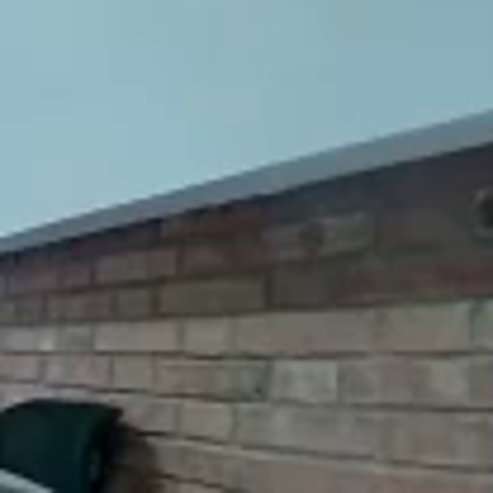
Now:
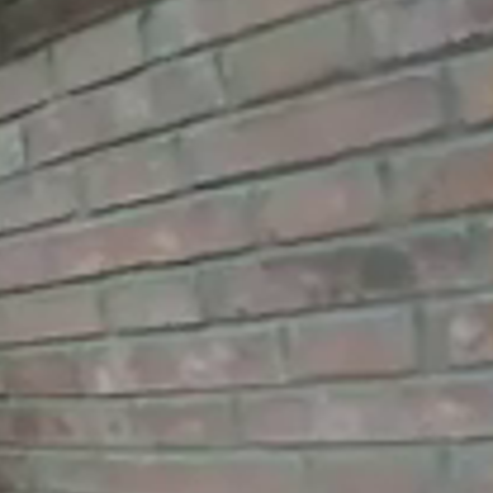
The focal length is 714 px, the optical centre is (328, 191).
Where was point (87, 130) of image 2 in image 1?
[402, 389]
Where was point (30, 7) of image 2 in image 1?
[371, 268]
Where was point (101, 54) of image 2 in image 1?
[429, 329]
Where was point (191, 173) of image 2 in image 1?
[492, 456]
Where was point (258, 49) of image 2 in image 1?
out of view
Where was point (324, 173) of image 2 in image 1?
out of view
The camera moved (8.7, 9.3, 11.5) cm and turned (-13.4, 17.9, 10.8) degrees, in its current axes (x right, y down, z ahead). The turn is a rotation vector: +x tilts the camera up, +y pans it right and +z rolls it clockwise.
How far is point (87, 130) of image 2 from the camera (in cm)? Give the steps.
Match in image 1: (402, 389)
Lens distortion: too large to triangulate
Depth by eye: about 63.2 cm
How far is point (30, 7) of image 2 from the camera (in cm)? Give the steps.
Match in image 1: (371, 268)
Lens distortion: too large to triangulate
Depth by eye: about 64.3 cm
